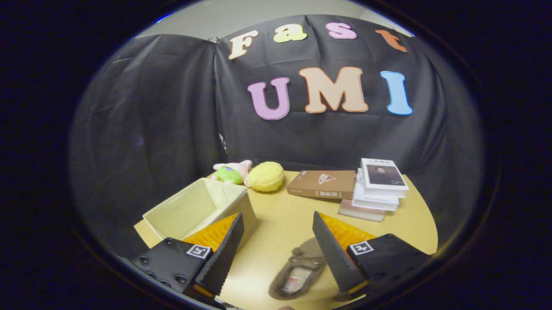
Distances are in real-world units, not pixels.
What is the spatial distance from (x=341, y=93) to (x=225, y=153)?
3.267ft

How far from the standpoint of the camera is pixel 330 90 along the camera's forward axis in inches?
25.92

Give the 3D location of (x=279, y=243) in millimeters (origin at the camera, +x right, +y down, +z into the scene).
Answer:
(2, 268, 336)

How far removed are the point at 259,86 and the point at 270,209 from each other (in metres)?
0.849

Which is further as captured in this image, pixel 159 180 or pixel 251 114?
pixel 251 114

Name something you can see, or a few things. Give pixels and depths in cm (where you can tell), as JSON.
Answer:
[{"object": "yellow plush", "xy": [266, 176], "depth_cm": 56.4}, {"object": "brown book", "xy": [321, 184], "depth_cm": 50.6}, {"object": "table", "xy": [280, 215], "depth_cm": 44.8}, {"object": "black cloth wall", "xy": [151, 107]}]

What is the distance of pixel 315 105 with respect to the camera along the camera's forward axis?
0.734 meters

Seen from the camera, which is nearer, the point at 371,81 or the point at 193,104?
the point at 371,81

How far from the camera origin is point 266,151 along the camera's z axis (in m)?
0.986

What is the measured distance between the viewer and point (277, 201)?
51.7 cm

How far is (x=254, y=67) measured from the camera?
2.532 ft

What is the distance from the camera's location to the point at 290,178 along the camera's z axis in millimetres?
654

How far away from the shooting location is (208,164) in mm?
980

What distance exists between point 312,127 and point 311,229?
634 millimetres

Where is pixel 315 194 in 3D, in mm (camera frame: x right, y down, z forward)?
(133, 142, 483)

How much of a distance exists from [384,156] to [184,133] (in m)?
1.245

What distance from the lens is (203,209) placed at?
0.426 meters

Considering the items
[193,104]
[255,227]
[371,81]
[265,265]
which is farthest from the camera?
[193,104]
